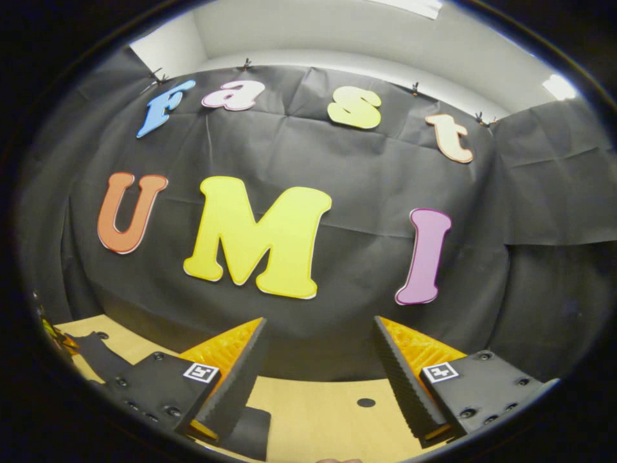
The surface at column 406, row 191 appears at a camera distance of 588 millimeters.
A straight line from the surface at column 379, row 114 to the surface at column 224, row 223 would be 717 millimeters long.
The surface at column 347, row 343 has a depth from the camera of 511 millimeters.
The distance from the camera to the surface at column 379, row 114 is 656 millimeters.
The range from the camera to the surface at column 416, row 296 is 524 millimeters.
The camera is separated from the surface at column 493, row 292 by 535 millimeters.
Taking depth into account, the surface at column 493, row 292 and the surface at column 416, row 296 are 415 millimeters apart.
